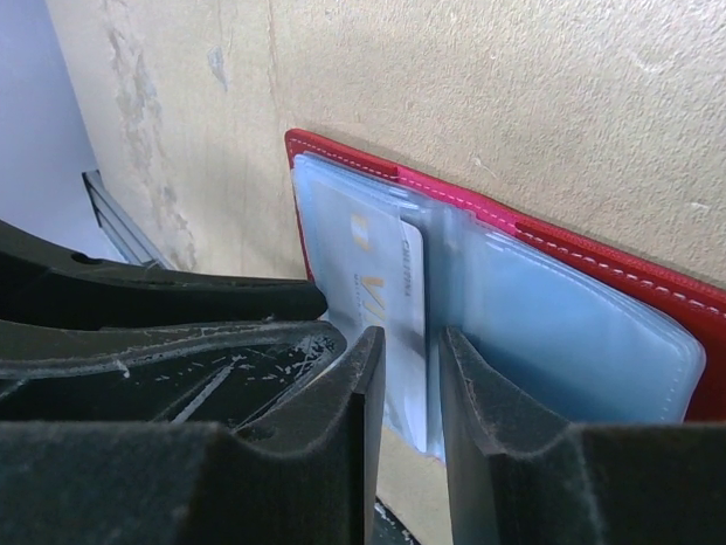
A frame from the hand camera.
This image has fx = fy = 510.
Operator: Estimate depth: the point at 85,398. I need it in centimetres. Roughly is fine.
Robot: 14
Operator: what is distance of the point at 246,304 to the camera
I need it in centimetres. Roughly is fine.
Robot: 19
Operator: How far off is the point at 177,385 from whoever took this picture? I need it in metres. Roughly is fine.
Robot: 0.15
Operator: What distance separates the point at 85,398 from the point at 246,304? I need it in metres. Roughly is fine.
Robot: 0.06
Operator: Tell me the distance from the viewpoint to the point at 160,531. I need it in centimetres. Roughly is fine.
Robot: 3
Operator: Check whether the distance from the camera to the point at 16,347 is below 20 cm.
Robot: Yes.
